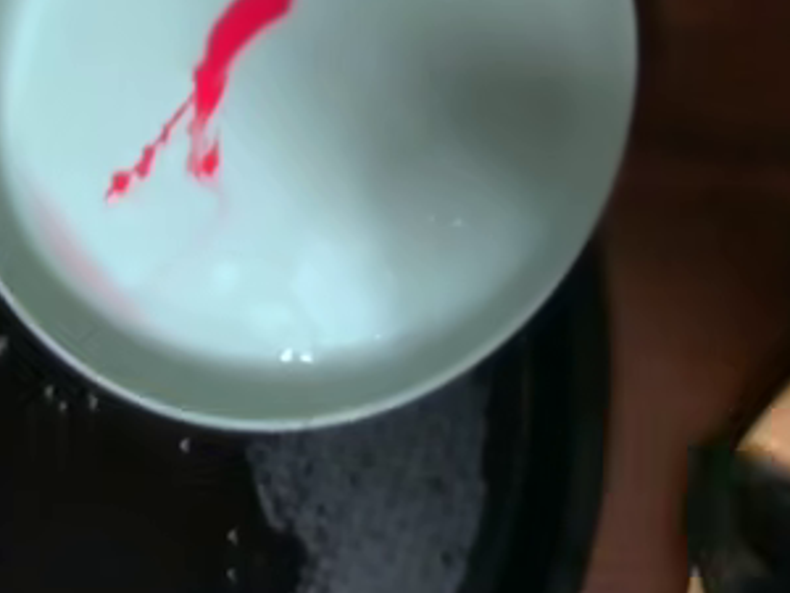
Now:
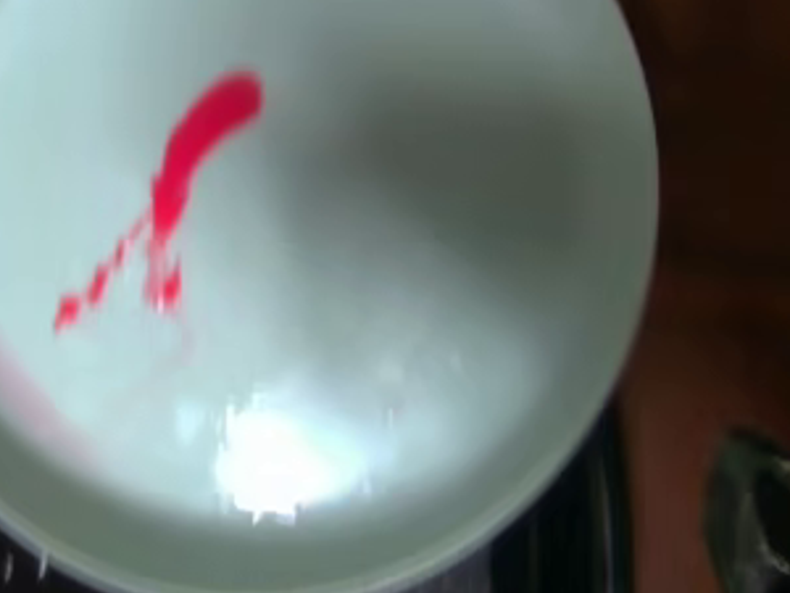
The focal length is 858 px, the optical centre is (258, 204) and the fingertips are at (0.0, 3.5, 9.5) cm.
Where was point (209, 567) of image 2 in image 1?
[241, 397]
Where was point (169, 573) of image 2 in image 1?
[207, 401]
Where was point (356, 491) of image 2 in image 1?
[367, 337]
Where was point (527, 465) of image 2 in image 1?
[515, 310]
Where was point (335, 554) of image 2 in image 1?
[348, 386]
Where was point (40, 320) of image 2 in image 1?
[95, 192]
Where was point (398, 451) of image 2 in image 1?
[404, 304]
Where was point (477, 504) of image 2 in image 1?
[471, 344]
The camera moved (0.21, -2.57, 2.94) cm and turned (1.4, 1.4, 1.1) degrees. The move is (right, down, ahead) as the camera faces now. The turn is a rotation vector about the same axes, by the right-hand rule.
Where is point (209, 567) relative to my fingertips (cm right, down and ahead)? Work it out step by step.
Same point in image 1: (241, 397)
Lens distortion: small
Without the rotation = (241, 397) rotated by (-1.4, -1.4, -1.1) degrees = (224, 420)
Disparity in y = 420 − 567 = -147 px
Pixels from centre = 420 − 204 = 216 px
Depth = (focal length × move down − pixels from centre × move ahead) / disparity = (858 × (-2.57) − 216 × 2.94) / (-147) = (-2205.06 − 635.04) / (-147) = -2840.1 / (-147) = 19.3 cm
Right of the camera = (x − centre x) × depth / focal length = (209 − 258) × 19.3 / 858 = -1.1 cm
Down from the camera = (y − centre y) × depth / focal length = (567 − 204) × 19.3 / 858 = 8.2 cm
Offset = (right, down, depth) − fingertips = (-1.1, 8.2, 19.3) − (0.0, 3.5, 9.5) = (-1.1, 4.7, 9.8) cm
If I closed now, would that point be between the fingertips? no
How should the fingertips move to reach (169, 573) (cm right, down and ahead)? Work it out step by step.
Same point in image 1: (207, 401)
Lens distortion: small
Without the rotation = (207, 401) rotated by (-1.4, -1.4, -1.1) degrees = (190, 425)
Disparity in y = 425 − 573 = -148 px
Pixels from centre = 425 − 204 = 221 px
Depth = (focal length × move down − pixels from centre × move ahead) / disparity = (858 × (-2.57) − 221 × 2.94) / (-148) = (-2205.06 − 649.74) / (-148) = -2854.8 / (-148) = 19.3 cm
Right of the camera = (x − centre x) × depth / focal length = (169 − 258) × 19.3 / 858 = -2.0 cm
Down from the camera = (y − centre y) × depth / focal length = (573 − 204) × 19.3 / 858 = 8.3 cm
Offset = (right, down, depth) − fingertips = (-2.0, 8.3, 19.3) − (0.0, 3.5, 9.5) = (-2.0, 4.8, 9.8) cm
If I closed now, would that point be between the fingertips? no
